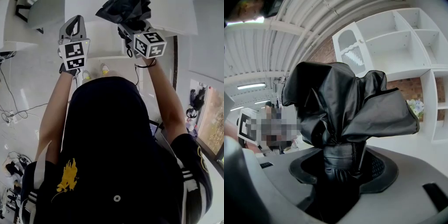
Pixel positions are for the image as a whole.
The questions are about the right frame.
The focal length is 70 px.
Find the real distance, not the image one, between pixel <338, 135> and the black umbrella seen at <346, 105>.
0.038 m.
Kindly provide the distance between pixel <331, 152> and pixel <374, 68>.
0.537 m.
The black umbrella seen at <346, 105> and pixel <376, 53>: how much farther off is the second one?
0.250 m.
Along the viewing direction, how far away is pixel <374, 68>?
0.365 m.
